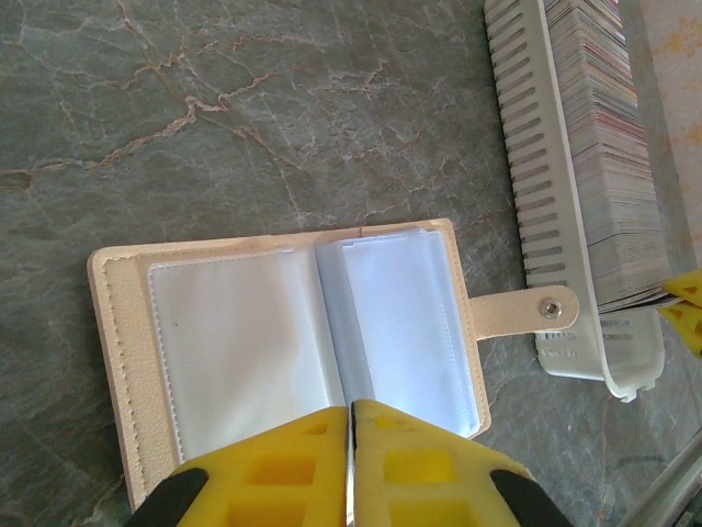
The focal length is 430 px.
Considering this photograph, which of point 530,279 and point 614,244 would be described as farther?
point 530,279

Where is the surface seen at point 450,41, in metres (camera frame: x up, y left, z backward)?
(0.133, -0.062, -0.255)

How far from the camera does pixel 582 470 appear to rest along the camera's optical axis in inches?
10.73

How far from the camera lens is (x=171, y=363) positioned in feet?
0.386

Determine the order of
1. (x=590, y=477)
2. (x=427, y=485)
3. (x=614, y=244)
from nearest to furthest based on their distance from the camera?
1. (x=427, y=485)
2. (x=614, y=244)
3. (x=590, y=477)

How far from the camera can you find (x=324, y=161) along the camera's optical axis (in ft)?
0.576

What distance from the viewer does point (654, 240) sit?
25.5 centimetres

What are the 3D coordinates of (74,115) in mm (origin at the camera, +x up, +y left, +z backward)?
(42, 76, -119)

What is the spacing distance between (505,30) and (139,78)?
230 millimetres

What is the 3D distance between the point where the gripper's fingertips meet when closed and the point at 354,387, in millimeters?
64

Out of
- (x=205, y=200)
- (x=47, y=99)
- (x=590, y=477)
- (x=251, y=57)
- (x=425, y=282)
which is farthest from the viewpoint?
(x=590, y=477)

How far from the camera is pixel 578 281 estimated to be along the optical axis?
0.229 m

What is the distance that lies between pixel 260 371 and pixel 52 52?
109 mm

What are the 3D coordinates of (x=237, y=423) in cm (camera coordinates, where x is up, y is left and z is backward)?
(-4.7, 3.2, -12.7)

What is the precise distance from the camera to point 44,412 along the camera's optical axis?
0.104 meters

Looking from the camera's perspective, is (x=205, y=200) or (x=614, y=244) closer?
(x=205, y=200)

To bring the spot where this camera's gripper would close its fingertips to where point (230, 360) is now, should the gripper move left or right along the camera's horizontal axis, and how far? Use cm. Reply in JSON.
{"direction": "left", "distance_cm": 3.6}

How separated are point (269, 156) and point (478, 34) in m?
0.198

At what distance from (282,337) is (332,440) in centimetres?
7.2

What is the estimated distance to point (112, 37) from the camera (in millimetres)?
130

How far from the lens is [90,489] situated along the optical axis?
10.8 centimetres

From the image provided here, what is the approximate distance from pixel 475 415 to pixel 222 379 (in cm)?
12.6

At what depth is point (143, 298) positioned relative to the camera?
11.6 centimetres

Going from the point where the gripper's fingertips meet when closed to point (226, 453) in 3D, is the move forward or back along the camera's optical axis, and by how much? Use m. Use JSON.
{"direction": "back", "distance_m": 0.024}

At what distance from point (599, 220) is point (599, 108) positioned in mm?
63

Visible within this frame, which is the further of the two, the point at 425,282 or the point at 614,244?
the point at 614,244

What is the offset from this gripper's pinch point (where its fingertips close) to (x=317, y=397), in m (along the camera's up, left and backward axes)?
(-0.011, 0.011, -0.055)
